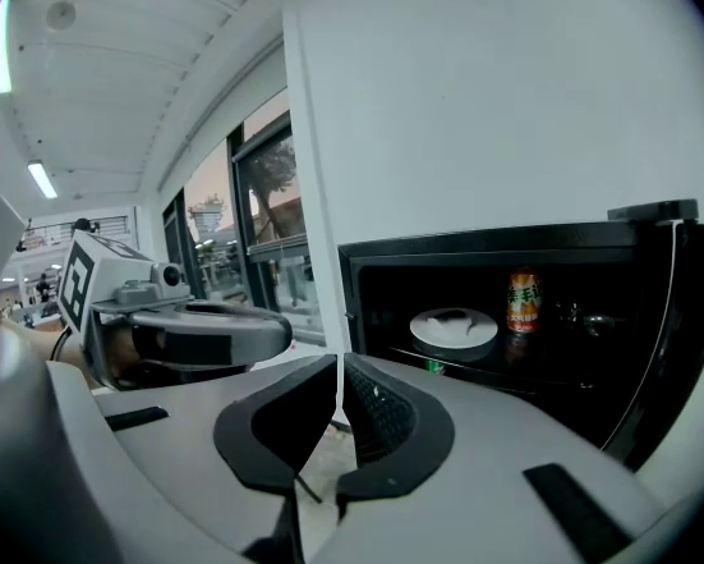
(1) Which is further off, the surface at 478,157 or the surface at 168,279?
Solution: the surface at 478,157
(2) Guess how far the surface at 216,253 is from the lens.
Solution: approximately 1.7 metres
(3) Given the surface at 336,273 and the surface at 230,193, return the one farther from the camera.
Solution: the surface at 230,193
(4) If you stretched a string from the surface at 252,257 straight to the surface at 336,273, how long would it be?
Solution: approximately 1.0 metres
